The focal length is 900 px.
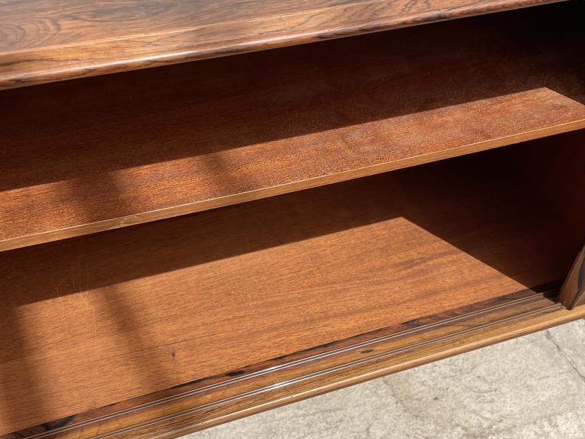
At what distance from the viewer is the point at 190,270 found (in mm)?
1154

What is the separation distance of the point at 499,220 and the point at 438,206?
9cm

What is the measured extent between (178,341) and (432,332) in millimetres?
319

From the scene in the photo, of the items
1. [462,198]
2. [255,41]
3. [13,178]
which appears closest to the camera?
[255,41]

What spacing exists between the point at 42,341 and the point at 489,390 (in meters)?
0.70

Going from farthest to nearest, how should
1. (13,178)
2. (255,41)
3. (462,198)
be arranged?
(462,198) > (13,178) > (255,41)

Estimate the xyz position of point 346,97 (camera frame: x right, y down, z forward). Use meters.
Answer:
(0.06, -0.13, 0.98)

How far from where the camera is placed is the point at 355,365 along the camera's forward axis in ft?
3.57

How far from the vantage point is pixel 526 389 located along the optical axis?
1.40 meters

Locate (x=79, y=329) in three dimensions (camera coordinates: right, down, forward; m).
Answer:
(-0.26, 0.13, 1.07)

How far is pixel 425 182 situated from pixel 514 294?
221 mm

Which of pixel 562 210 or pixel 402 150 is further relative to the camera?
pixel 562 210

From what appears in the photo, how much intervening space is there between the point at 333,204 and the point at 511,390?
425mm

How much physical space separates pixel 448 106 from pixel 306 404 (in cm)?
56

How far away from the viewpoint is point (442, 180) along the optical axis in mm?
1315

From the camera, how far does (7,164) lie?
2.84 ft

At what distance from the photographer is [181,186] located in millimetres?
868

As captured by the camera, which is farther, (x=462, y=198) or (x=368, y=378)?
(x=462, y=198)

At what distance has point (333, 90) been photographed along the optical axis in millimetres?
991

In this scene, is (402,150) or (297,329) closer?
(402,150)

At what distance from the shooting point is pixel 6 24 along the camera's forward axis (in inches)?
26.4

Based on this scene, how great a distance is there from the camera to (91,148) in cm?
89

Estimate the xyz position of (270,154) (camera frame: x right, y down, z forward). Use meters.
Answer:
(-0.02, -0.07, 0.92)
